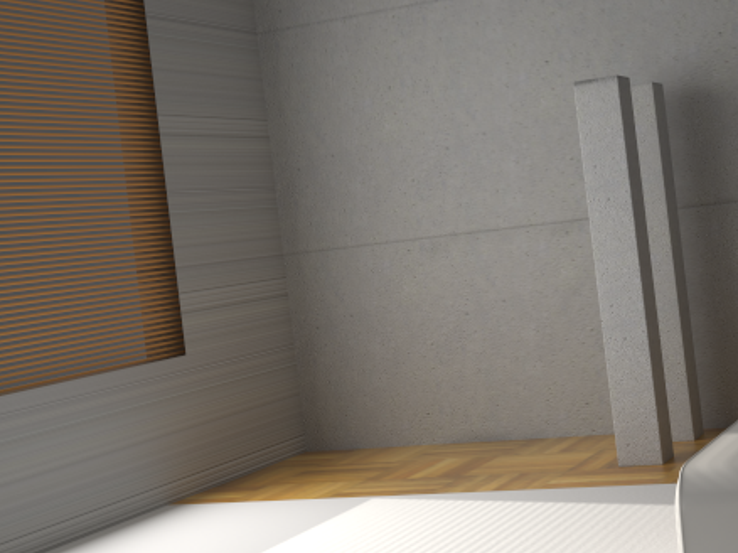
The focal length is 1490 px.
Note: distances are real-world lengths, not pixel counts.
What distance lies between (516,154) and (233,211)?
4.91ft

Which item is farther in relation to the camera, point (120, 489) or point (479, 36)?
point (479, 36)

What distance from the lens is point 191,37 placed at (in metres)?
7.56

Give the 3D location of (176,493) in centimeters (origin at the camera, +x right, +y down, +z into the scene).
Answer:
(-90, 101, 705)

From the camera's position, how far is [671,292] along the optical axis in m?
6.93

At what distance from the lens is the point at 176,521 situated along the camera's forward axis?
6499 mm

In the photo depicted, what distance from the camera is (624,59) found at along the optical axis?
731 centimetres

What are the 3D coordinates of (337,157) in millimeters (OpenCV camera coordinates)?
(-167, -641, 8020)

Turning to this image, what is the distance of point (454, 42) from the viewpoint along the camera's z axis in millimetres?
7686

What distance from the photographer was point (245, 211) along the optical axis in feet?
25.8

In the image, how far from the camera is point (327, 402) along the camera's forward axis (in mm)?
8148

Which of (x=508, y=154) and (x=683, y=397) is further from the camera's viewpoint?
(x=508, y=154)

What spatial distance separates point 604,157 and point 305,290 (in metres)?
2.29

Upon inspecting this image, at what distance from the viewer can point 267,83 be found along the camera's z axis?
817 centimetres

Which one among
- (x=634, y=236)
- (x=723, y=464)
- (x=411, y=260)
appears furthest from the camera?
(x=411, y=260)

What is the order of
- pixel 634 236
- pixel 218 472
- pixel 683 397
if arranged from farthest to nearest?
1. pixel 218 472
2. pixel 683 397
3. pixel 634 236

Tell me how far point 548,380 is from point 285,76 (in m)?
2.18

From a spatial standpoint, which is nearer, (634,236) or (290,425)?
(634,236)

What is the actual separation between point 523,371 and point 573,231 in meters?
0.77

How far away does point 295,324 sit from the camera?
8.20 meters

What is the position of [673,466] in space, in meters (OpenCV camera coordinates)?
(1.30, 0.81, 6.34)

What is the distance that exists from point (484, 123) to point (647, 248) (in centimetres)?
145

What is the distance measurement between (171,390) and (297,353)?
1243mm
